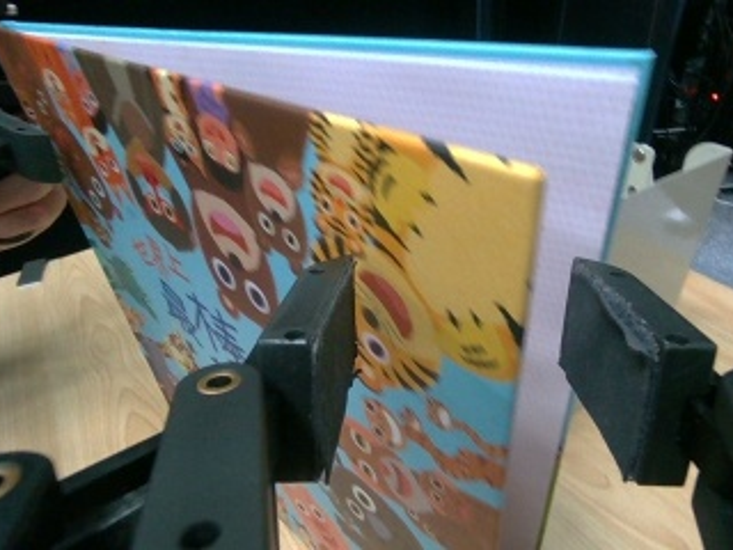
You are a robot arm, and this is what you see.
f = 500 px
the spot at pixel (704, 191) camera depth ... 27.5 centimeters
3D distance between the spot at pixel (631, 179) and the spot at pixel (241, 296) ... 26.8 centimeters
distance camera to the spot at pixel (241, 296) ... 18.2 centimeters
